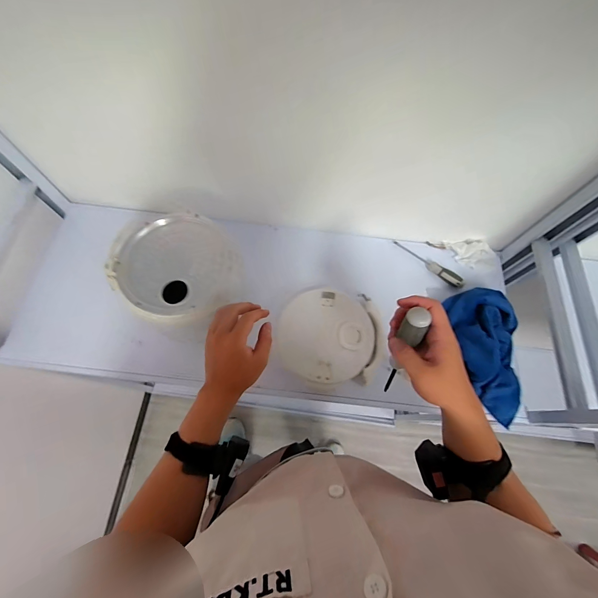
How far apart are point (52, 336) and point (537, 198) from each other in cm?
117.2

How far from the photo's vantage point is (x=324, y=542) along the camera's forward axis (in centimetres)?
23.2

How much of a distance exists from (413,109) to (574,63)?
27.6 centimetres

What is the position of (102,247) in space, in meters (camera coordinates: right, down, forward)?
(-0.572, -0.151, 0.869)

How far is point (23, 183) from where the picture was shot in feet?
2.15

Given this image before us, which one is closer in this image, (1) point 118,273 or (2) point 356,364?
(1) point 118,273

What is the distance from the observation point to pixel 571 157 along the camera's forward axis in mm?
578

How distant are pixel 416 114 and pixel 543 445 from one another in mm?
1718

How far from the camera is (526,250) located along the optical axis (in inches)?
28.26

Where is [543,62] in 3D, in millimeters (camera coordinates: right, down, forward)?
(456, -442, 557)

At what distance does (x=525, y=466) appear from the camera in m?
1.52

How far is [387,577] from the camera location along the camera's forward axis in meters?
0.20

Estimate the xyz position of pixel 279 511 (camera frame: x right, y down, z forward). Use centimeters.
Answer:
(-1.8, 20.2, 28.3)

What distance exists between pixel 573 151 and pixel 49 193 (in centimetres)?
112.2

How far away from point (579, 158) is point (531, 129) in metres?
0.10

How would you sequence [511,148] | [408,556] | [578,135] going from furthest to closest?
1. [511,148]
2. [578,135]
3. [408,556]

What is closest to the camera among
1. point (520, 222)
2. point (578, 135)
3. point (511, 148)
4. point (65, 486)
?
point (578, 135)

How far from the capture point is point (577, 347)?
58.1 cm

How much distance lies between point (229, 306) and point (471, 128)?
2.162 ft

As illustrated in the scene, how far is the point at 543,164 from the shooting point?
2.022ft

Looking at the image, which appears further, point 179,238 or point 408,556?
point 179,238

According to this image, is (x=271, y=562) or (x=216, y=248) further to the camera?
(x=216, y=248)

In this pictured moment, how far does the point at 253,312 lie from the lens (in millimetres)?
442
